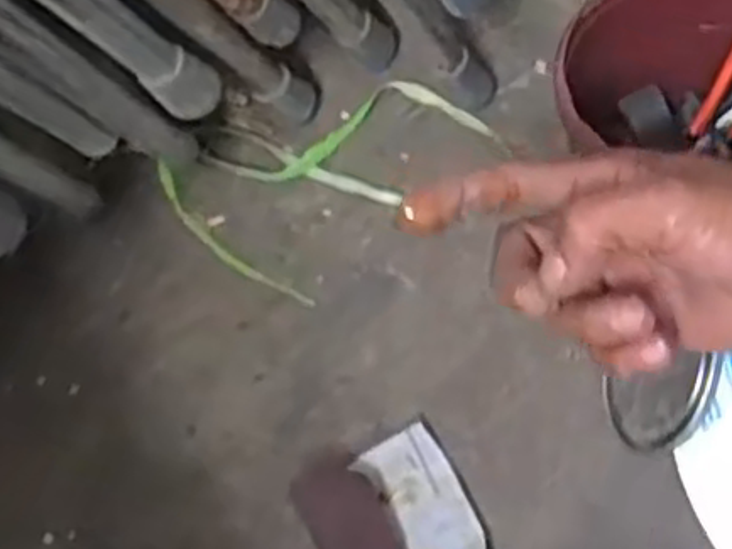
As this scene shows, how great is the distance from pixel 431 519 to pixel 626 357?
222 mm

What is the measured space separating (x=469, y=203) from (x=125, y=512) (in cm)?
31.7

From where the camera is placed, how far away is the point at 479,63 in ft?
2.269

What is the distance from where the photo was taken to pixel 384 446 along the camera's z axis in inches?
23.48

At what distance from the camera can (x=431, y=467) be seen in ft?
1.938

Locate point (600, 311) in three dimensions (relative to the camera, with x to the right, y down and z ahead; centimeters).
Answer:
(8.9, 1.4, 38.3)

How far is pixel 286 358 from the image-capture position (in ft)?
2.106

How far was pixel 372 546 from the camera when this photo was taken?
56.7cm

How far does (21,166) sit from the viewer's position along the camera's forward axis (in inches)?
23.20

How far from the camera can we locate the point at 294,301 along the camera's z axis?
65.4 cm

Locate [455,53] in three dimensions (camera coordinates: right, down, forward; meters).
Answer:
(0.058, -0.139, 0.649)

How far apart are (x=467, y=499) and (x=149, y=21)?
302 mm

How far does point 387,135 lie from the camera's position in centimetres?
69.5

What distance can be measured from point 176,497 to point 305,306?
0.408 feet

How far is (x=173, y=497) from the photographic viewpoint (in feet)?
2.024

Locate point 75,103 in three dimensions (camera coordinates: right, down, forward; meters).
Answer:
(-0.138, -0.087, 0.571)
